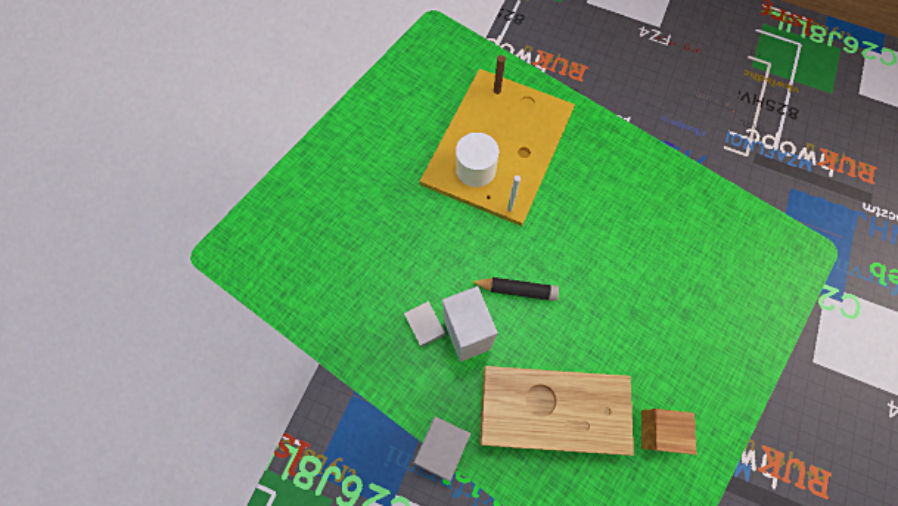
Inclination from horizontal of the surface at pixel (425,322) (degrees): 0 degrees
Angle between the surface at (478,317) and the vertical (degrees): 90 degrees
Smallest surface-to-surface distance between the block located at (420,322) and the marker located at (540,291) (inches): 2.0 inches
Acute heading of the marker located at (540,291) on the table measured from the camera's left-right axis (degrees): 9 degrees
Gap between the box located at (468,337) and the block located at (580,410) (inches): 0.7 inches
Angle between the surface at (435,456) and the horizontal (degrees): 0 degrees
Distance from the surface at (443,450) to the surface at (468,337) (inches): 4.2 inches
